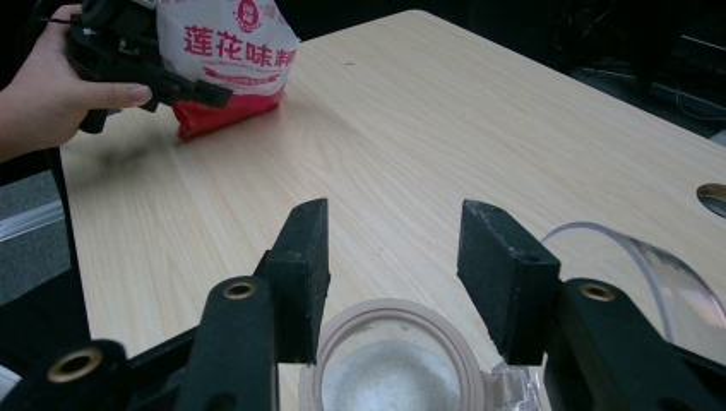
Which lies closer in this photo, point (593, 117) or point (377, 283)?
point (377, 283)

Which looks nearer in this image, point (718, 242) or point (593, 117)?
point (718, 242)

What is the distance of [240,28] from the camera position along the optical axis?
349mm

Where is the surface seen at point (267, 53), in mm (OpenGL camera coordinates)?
(-97, 156, -382)

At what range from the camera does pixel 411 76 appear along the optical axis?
51.3cm

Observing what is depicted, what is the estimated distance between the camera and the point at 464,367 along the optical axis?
16.2 cm

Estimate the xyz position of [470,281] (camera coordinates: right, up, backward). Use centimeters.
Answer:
(2.8, -2.0, -9.6)

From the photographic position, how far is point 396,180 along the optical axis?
37.3cm

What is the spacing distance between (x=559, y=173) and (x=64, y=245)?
136.0 centimetres

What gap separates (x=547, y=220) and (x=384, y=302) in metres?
0.218

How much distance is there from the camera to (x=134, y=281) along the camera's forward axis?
0.306 metres

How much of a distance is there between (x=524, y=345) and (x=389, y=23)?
65.6cm

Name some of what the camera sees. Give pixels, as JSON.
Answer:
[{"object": "open glass jar", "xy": [392, 358]}]

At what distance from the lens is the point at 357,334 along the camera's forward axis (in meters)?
0.188

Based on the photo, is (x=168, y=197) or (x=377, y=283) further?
(x=168, y=197)

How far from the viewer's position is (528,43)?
4.982ft

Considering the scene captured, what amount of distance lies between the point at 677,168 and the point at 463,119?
220mm

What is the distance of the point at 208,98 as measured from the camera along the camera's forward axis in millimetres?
377
